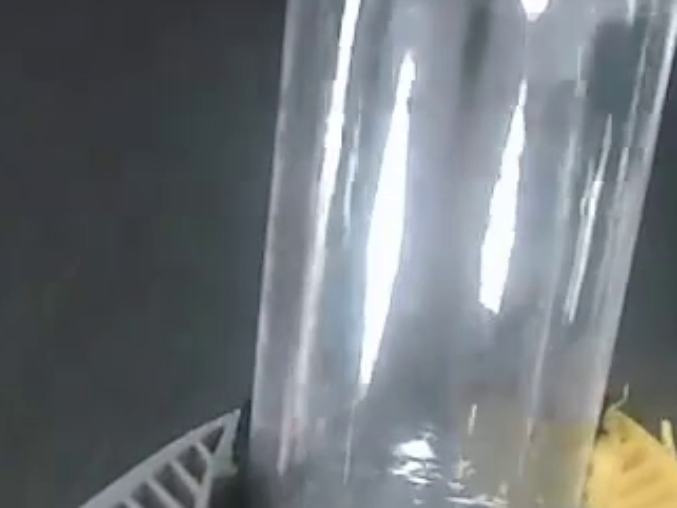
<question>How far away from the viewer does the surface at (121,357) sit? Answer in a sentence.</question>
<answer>It's roughly 22.8 centimeters from the lens.</answer>
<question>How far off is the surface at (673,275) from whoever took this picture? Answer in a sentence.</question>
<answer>I'd estimate 19.3 centimeters.</answer>
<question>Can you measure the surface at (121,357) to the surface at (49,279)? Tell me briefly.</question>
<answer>Straight line: 2.4 centimeters.</answer>
